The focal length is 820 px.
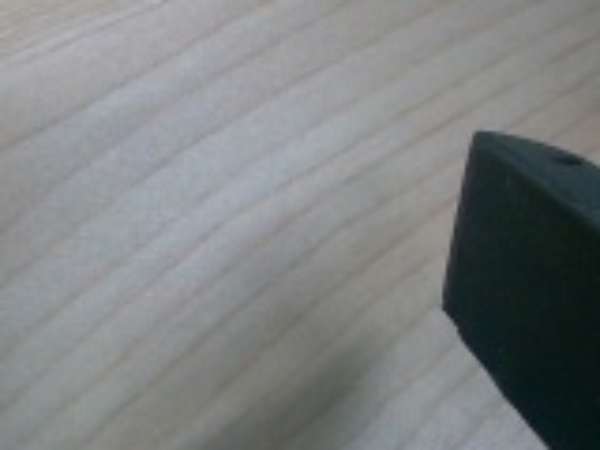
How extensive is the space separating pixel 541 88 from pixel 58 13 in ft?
0.289

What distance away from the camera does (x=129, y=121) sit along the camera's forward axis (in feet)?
0.414

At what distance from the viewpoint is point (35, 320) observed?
10.7cm

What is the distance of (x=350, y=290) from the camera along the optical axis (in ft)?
0.415

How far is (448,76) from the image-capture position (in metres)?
0.153

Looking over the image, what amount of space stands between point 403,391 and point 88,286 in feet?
0.152

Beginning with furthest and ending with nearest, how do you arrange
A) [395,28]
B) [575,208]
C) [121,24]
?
[395,28] → [121,24] → [575,208]

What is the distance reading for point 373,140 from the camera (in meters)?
0.141

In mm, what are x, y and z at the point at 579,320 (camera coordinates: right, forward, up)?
(25, 84, -9)

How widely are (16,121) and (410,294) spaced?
0.065 m

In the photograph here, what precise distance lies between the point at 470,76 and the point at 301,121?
0.036 metres

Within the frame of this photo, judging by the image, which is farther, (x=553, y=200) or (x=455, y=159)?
(x=455, y=159)

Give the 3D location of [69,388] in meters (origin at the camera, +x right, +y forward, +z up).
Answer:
(-0.030, 0.105, -0.022)

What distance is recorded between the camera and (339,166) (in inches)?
5.36

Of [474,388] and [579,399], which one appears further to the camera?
[474,388]

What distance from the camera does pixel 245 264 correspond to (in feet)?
0.401

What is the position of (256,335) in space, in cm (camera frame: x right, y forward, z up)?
(-0.7, 11.8, -1.5)

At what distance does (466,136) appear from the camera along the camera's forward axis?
14.8 cm

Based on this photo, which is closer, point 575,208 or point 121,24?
point 575,208

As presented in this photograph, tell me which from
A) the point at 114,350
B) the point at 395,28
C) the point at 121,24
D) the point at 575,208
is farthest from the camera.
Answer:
the point at 395,28

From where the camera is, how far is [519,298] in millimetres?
92

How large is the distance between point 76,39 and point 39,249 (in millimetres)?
39

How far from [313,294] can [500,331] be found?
35 mm
